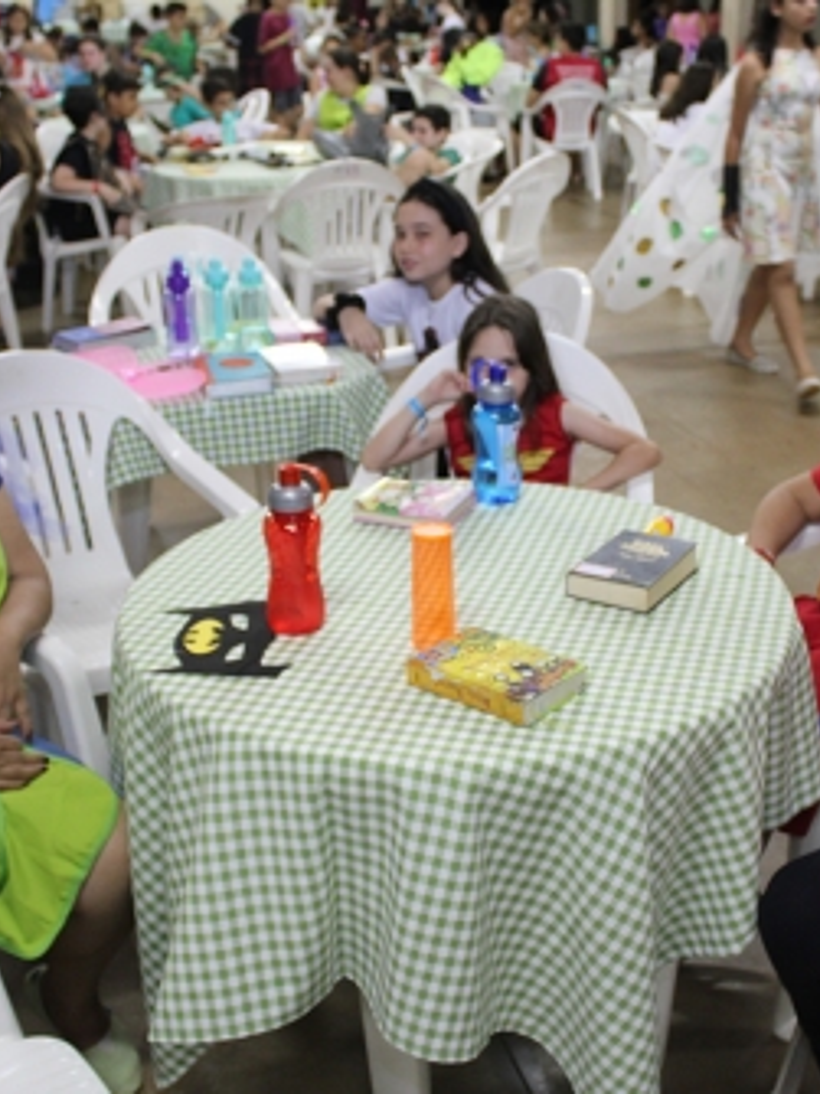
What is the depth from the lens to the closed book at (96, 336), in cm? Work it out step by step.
Edges: (51, 338), (153, 331)
Physical size across the line of sight ≈ 26.8 cm
Apparent size = √((153 − 51)² + (338 − 331)²) = 102 px
Focal length ≈ 1340 px
Distance from the camera = focal length × physical size / apparent size = 1340 × 26.8 / 102 = 352.1 cm
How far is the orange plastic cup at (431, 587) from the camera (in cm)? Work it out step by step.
Edges: (428, 522), (433, 648)
Physical size across the line of sight ≈ 17.4 cm
Apparent size = √((433 − 428)² + (648 − 522)²) = 126 px
Distance from the camera = focal length × physical size / apparent size = 1340 × 17.4 / 126 = 185.0 cm
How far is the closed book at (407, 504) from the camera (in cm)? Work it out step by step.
Edges: (354, 500), (475, 504)
Physical size across the line of sight ≈ 21.0 cm
Apparent size = √((475 − 354)² + (504 − 500)²) = 121 px
Distance from the camera = focal length × physical size / apparent size = 1340 × 21.0 / 121 = 232.6 cm
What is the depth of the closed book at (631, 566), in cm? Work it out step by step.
Edges: (576, 564), (684, 581)
Physical size across the line of sight ≈ 16.4 cm
Apparent size = √((684 − 576)² + (581 − 564)²) = 109 px
Distance from the camera = focal length × physical size / apparent size = 1340 × 16.4 / 109 = 201.6 cm
